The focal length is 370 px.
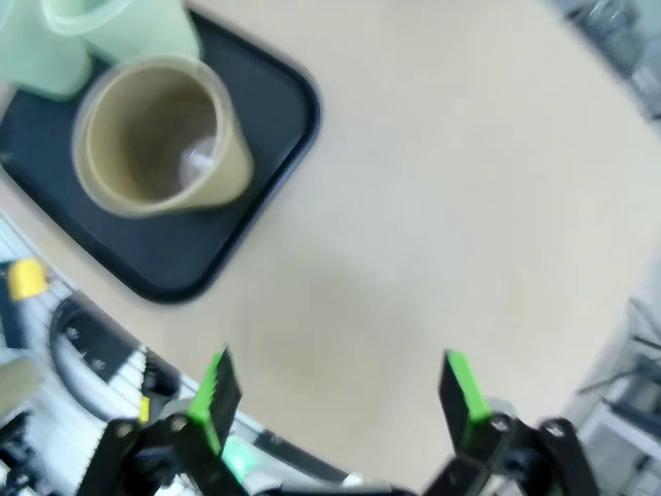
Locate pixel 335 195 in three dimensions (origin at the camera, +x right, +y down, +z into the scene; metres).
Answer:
(0.003, -0.058, 0.335)

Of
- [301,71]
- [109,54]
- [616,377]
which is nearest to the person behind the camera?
[109,54]

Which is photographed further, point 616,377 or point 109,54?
point 616,377

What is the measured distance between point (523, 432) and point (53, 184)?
43.0cm

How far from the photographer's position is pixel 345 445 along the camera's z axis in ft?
1.20

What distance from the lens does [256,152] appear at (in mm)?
321

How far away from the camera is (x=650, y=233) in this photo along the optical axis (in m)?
0.37

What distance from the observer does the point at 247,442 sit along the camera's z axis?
51.3cm

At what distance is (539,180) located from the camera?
34.9 cm

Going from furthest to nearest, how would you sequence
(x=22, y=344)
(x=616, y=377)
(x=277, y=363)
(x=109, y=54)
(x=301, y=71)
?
(x=616, y=377), (x=22, y=344), (x=277, y=363), (x=301, y=71), (x=109, y=54)

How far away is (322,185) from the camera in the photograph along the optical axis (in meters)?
0.33

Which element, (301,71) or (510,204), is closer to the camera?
(301,71)

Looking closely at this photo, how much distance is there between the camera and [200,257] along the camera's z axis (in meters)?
0.33

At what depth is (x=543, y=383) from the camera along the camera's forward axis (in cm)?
37.8

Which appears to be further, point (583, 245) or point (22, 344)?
point (22, 344)

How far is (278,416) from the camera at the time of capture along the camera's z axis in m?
0.36

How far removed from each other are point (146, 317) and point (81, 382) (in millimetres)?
296

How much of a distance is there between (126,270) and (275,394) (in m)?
0.19

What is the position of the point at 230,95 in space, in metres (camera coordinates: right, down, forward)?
(-0.093, -0.151, 0.314)

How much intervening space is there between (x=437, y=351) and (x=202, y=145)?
0.989ft

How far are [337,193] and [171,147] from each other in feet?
0.52

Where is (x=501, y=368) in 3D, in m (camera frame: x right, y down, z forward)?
(0.186, 0.119, 0.370)

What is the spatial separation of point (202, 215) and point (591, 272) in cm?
42.8
